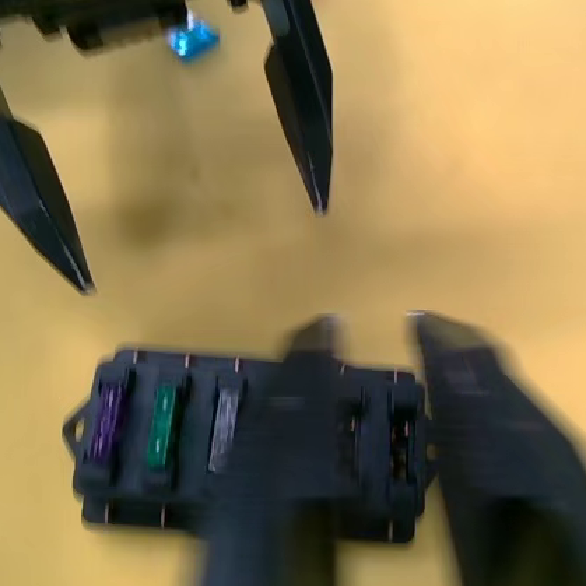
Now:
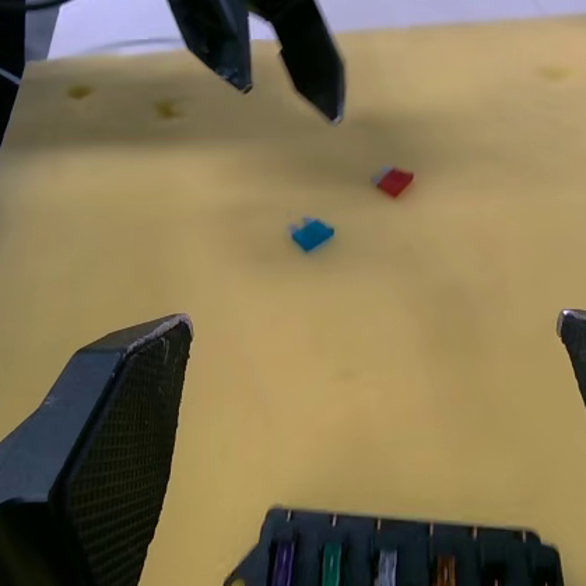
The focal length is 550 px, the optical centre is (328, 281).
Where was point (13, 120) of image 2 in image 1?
out of view
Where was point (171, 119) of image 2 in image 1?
out of view
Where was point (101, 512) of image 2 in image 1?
on the gripper
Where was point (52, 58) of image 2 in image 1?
out of view
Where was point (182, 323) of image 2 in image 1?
on the gripper
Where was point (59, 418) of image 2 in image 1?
on the gripper
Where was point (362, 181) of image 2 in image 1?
out of view
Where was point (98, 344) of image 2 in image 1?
on the gripper
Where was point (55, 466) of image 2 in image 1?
on the gripper
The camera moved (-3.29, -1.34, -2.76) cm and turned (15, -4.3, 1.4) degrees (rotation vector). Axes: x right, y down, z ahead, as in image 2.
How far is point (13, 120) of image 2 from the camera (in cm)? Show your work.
In image 1: out of view, so can't triangulate
Depth by eye ≈ 33.7 cm
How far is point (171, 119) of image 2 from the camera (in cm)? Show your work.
In image 1: out of view, so can't triangulate
Depth by eye ≈ 33.8 cm
